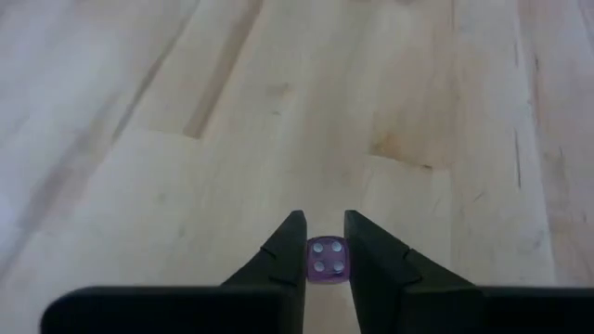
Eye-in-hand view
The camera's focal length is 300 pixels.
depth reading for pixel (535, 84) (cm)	18.1
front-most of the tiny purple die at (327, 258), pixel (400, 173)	tiny purple die at (327, 258)
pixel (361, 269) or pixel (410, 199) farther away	pixel (410, 199)
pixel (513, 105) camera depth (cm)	17.3
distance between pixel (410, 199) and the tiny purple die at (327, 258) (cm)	7.2
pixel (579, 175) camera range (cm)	15.4
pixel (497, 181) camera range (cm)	15.1
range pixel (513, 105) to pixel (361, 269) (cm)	15.6
